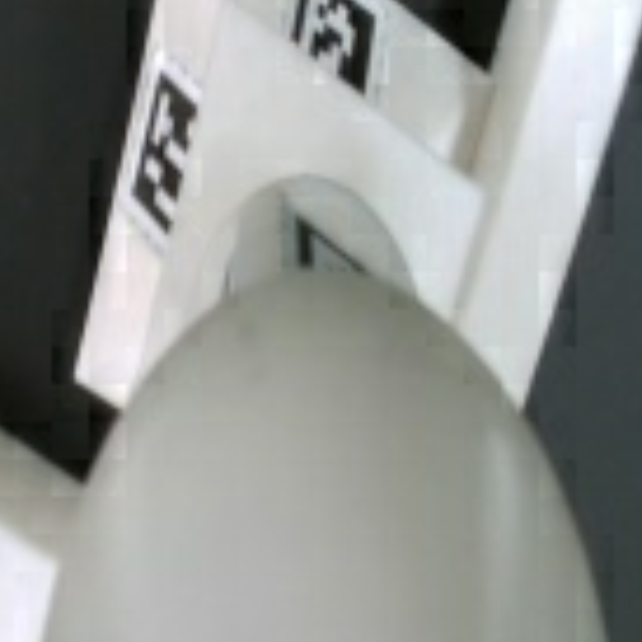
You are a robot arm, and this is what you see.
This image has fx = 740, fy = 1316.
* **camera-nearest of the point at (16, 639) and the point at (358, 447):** the point at (358, 447)
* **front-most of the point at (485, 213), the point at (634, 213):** the point at (485, 213)
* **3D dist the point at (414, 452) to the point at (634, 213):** 17.5 cm
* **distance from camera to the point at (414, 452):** 6.9 cm
